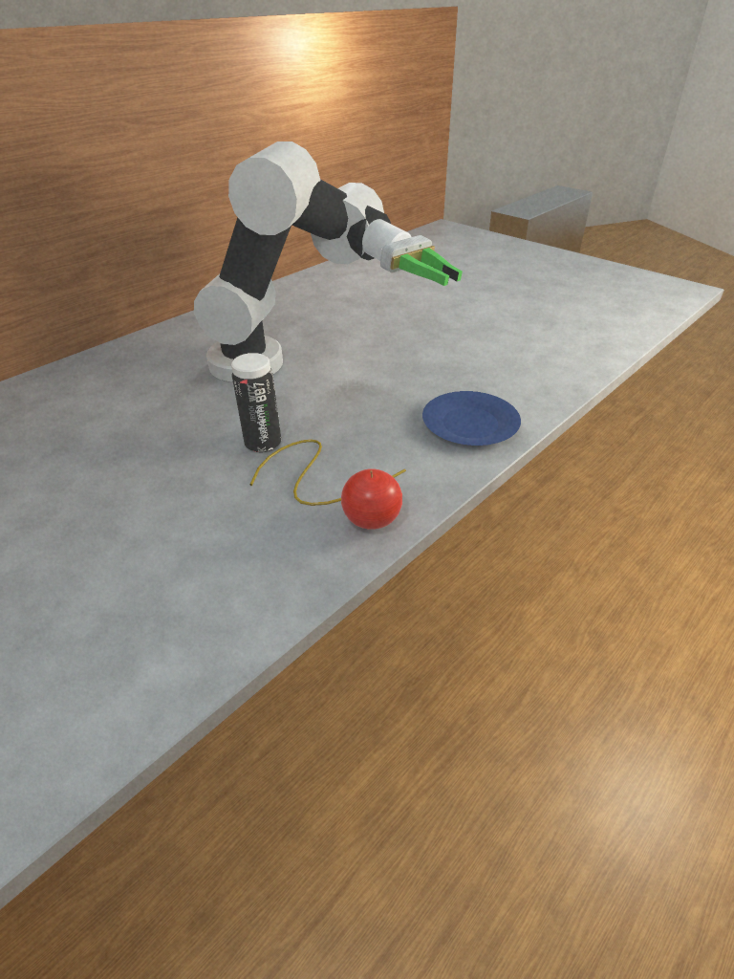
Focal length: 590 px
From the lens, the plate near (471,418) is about 100.2 cm away.
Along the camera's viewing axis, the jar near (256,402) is 87.4 cm out.
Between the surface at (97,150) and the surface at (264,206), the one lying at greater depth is the surface at (97,150).
